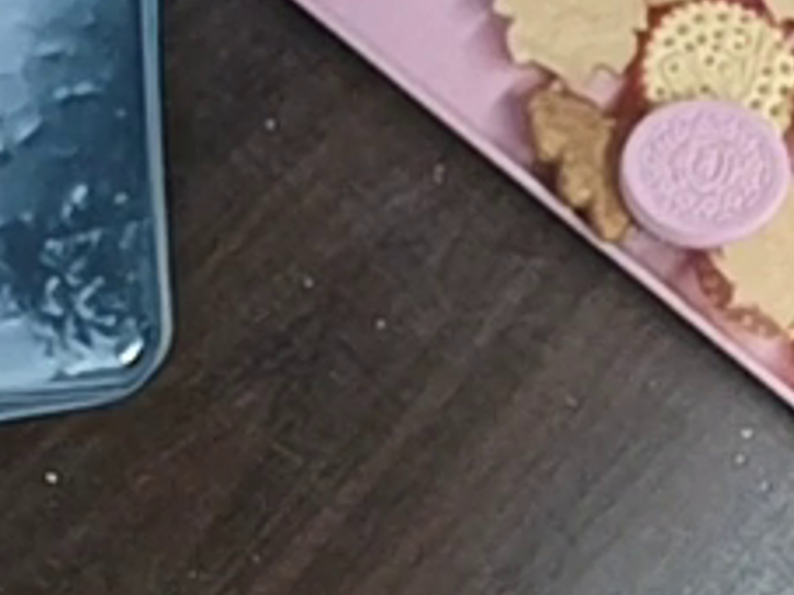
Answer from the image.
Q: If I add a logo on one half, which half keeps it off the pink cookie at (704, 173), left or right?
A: Left.
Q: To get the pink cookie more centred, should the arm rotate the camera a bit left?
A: No.
